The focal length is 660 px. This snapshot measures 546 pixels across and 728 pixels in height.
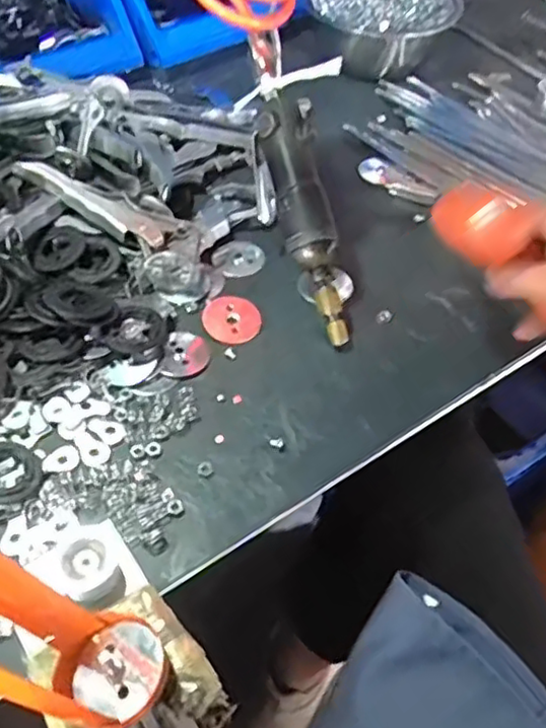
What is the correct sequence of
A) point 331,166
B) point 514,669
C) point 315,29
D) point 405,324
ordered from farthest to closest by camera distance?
1. point 315,29
2. point 331,166
3. point 405,324
4. point 514,669

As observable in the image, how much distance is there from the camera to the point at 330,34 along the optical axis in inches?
31.96

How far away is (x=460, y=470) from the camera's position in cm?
61.6

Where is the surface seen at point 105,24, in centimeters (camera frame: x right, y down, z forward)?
(-19.8, -40.0, 76.6)

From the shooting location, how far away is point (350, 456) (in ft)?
1.508

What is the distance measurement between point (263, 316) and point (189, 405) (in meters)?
0.107

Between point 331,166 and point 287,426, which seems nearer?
point 287,426

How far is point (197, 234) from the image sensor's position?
56.4 centimetres

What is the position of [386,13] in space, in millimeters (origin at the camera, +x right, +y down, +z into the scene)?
(138, -428, 801)

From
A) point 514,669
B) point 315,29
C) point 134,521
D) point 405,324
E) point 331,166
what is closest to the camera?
point 134,521

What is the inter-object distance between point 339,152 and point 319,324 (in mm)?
261

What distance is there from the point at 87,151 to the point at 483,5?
0.653 m

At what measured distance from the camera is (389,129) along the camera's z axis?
0.736 m

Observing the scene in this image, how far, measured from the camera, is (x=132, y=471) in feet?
1.435

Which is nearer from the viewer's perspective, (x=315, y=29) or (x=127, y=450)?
(x=127, y=450)

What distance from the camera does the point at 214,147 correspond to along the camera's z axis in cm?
65.7

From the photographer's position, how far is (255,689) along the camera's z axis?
2.803 feet

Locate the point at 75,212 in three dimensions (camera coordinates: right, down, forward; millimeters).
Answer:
(-170, -131, 562)

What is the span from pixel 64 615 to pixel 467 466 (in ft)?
1.340

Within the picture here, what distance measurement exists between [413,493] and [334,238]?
0.271m

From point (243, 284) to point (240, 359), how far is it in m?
0.083

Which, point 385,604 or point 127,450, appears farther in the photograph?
point 385,604

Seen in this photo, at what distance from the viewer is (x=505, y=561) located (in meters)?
0.586
